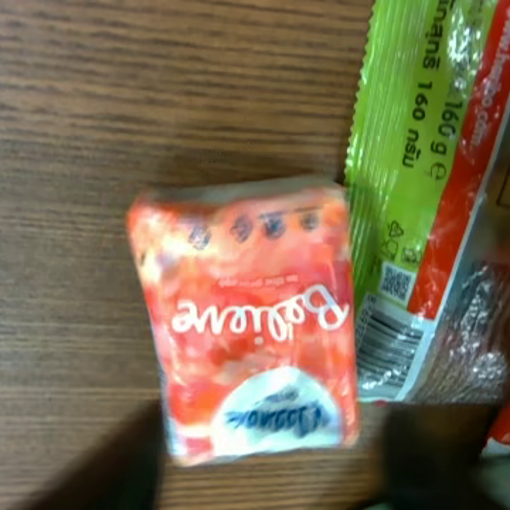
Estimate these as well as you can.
### Give the along-axis distance from the fingertip plane to the green packet seen at (445,44). I need it in centimetres. A rough figure will do.
5

### Is the red-orange snack packet seen at (241,245) inside 8 cm of the manipulator's finger tips?
Yes.

### wrist cam: the green packet seen at (445,44) above or below the jaws' center line, how far
I need it in centimetres. A rough figure will do.
7 up

### Relative to the gripper, how far over to the left or right is the green packet seen at (445,44)? I need it in centimetres. A rough figure will do.
4 right

